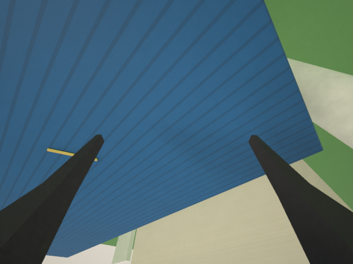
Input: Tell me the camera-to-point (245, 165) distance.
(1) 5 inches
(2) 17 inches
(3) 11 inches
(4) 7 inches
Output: 4
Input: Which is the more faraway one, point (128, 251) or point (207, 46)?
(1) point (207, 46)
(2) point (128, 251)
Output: 2
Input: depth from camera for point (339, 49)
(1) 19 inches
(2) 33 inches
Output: 2
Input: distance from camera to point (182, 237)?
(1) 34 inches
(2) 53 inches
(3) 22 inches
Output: 3
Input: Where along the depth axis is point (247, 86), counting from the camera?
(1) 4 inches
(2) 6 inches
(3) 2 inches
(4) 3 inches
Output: 1
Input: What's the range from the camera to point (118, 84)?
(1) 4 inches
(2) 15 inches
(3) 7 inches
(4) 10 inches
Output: 1
